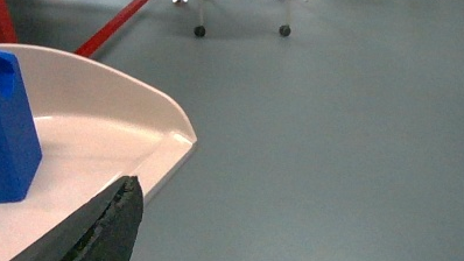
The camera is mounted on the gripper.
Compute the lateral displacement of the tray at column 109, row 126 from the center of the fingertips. left 142 mm
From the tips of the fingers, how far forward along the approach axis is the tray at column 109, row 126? 198 mm
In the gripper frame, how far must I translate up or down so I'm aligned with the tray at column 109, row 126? down 122 mm
